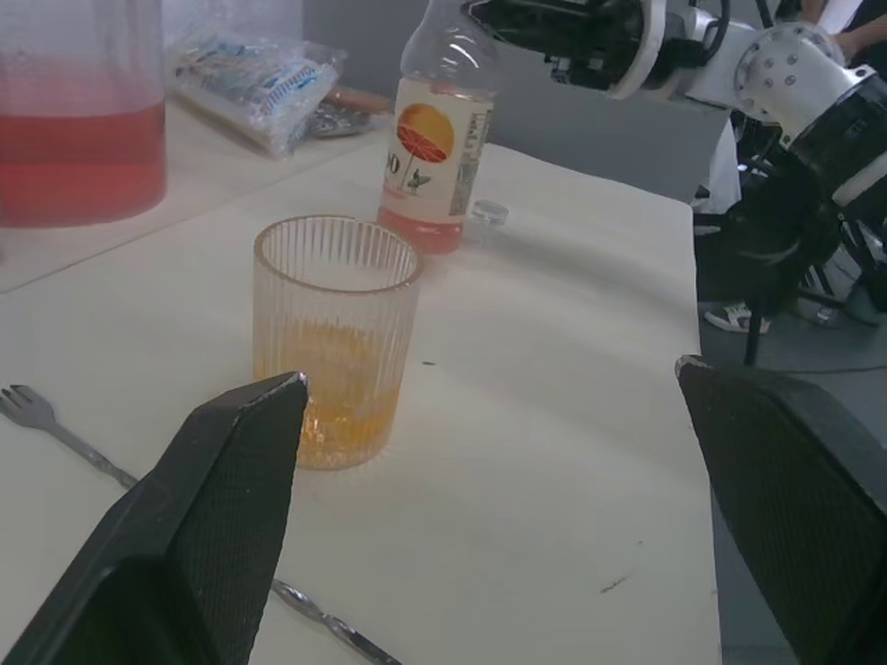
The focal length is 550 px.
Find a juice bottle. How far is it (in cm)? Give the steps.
Position in the image: (448, 65)
Edges: (395, 119), (486, 133)
Size in the image = √((486 - 395)² + (133 - 119)²) = 92 px
Physical size ≈ 6.2 cm
Depth = focal length · physical size / size in the image = 550 · 6.2 / 92 = 37.1 cm
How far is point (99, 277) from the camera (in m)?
0.33
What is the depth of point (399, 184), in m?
0.39
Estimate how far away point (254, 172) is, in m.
0.51
